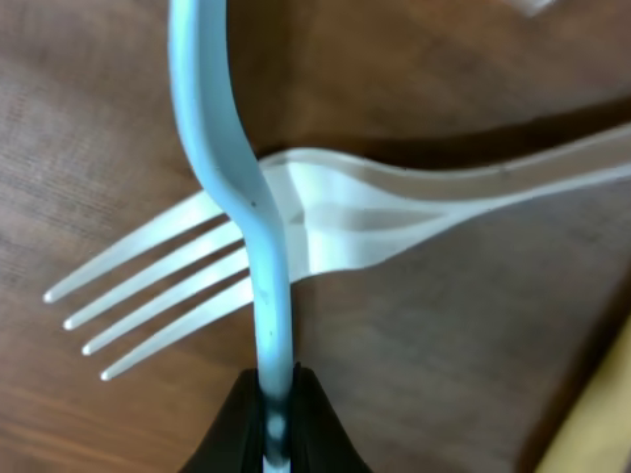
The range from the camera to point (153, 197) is 3 in.
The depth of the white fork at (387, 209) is 3 in.
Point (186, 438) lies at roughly 5 in from the camera.
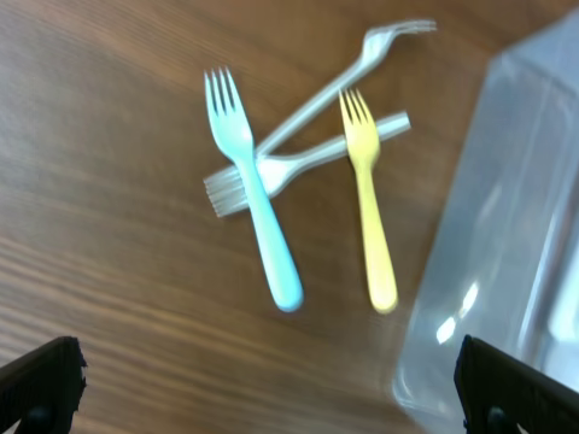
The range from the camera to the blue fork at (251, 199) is 10 in.
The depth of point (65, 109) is 9 in.
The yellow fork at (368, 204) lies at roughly 11 in from the camera.
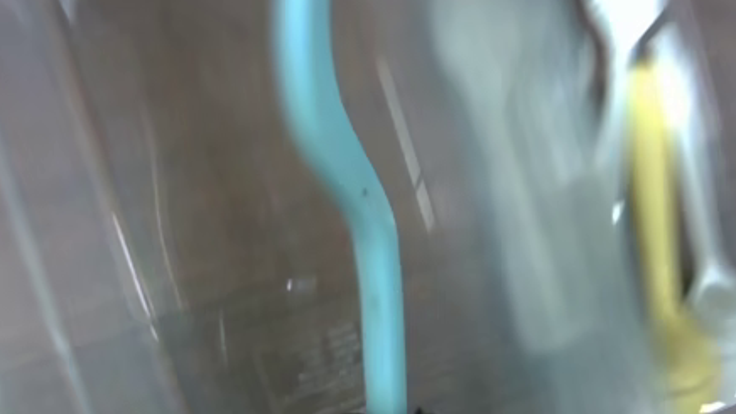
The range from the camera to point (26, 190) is 8 in.
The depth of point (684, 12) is 11 in.
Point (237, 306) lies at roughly 9 in from the camera.
